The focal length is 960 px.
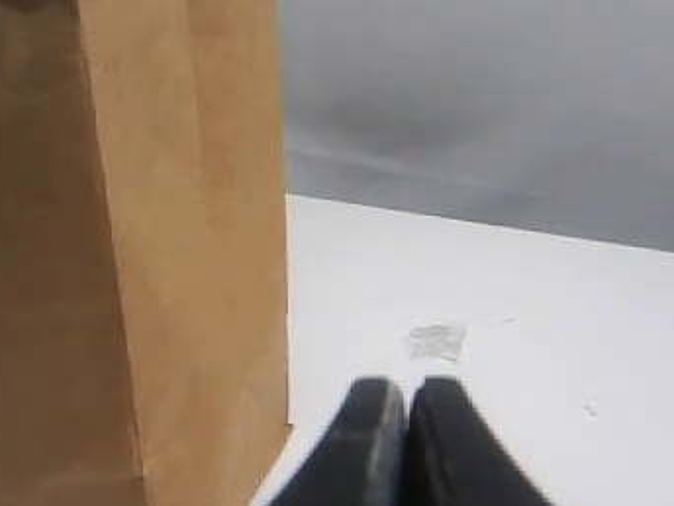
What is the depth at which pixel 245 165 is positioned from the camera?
1.342 feet

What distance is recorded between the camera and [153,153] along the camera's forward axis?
0.34 m

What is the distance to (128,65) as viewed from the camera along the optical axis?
321 millimetres

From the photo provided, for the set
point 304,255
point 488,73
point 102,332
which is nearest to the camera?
point 102,332

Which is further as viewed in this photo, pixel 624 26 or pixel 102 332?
pixel 624 26

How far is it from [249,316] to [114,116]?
0.459ft

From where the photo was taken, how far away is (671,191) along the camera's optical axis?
0.82 m

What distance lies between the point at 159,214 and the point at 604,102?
0.57 metres

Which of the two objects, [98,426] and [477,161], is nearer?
[98,426]

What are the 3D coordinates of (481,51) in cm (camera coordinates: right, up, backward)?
(13.0, 18.2, -86.3)

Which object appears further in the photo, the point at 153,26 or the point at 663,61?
the point at 663,61

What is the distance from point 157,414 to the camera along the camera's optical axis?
0.36 meters

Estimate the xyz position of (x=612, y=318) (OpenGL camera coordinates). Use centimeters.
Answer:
(17.4, -4.2, -60.4)

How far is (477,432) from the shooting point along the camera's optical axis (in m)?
0.10

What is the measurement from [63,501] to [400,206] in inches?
25.72

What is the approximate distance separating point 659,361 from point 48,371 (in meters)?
0.36

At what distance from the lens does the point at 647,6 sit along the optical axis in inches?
30.32

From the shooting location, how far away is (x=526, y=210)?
0.91 metres

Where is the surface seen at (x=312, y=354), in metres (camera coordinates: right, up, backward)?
(-0.014, -0.060, -0.574)

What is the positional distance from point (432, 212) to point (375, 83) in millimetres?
141

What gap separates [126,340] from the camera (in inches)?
13.10

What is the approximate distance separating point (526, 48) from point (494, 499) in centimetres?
79.4

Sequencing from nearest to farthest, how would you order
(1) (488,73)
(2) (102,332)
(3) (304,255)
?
(2) (102,332) → (3) (304,255) → (1) (488,73)
